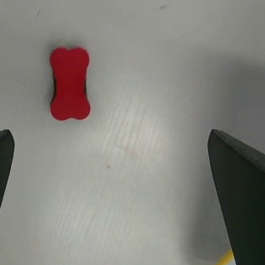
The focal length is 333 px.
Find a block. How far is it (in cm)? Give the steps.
Pixel: (70, 83)
Edges: (69, 47), (71, 118)
Span in the image = sqrt((71 - 69)**2 + (118 - 47)**2) = 71 px
Actual span ~ 7.3 cm
Distance = focal length * actual span / span in the image = 333 * 7.3 / 71 = 34.2 cm
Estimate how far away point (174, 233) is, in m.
0.38
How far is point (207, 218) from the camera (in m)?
0.38
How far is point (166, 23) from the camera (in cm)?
36.4
